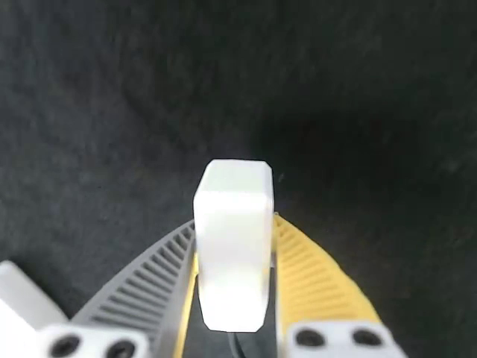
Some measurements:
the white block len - 59mm
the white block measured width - 24mm
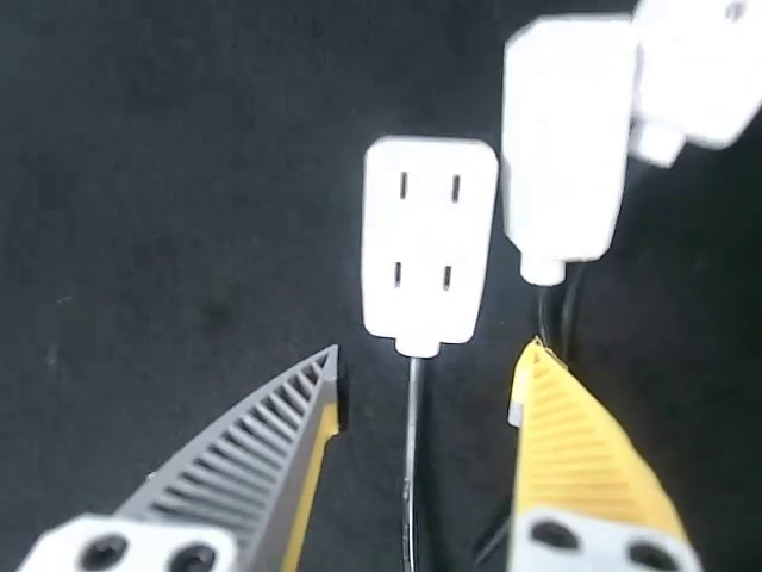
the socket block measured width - 28mm
